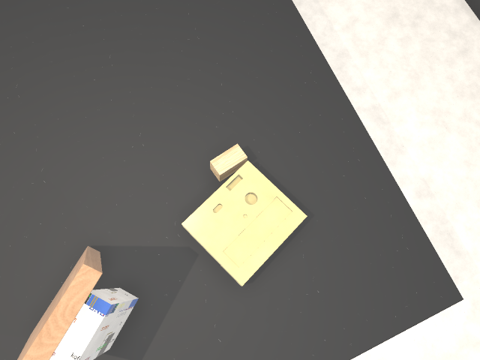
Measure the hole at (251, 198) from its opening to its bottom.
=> 1.4 centimeters
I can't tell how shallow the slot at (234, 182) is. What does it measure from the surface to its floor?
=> 1.4 centimeters
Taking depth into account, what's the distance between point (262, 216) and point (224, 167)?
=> 11.8 centimeters
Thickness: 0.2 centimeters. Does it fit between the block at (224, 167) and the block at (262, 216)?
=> yes
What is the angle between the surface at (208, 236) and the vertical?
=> 90 degrees
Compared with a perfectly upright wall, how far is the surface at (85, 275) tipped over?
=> 68 degrees
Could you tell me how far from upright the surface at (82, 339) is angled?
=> 90 degrees
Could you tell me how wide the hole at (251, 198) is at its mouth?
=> 2.4 centimeters
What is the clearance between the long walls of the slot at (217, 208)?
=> 1.0 centimeters
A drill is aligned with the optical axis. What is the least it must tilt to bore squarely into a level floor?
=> 17 degrees
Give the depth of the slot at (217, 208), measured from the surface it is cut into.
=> 0.8 centimeters
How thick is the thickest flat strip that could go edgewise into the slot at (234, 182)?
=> 1.2 centimeters
